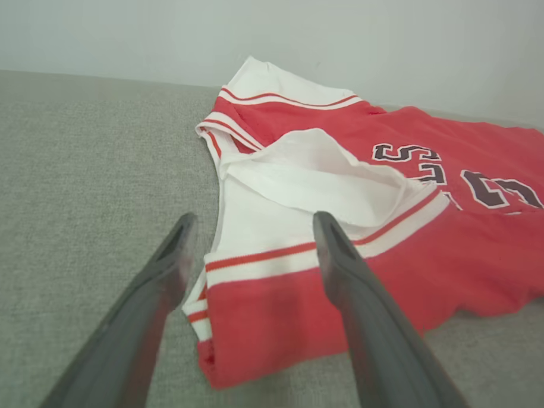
Input: Compute the depth of the surface at [439, 278] in camera coordinates. (Unit: cm)
Output: 16.0 cm
Input: For this image, determine the depth of the surface at [226, 99]. (Unit: cm)
Output: 26.1 cm
Input: What's the depth to the surface at [267, 182]? (Unit: cm)
Output: 18.8 cm
Input: camera-to-surface at [116, 82] minus camera-to-surface at [93, 310]? (Unit: cm)
Output: 15.3 cm
Input: How far off is the surface at [222, 194] from whoever took this picture? (Unit: cm)
Output: 18.1 cm
Input: Depth estimate for the surface at [188, 169], please. (Unit: cm)
Output: 19.3 cm
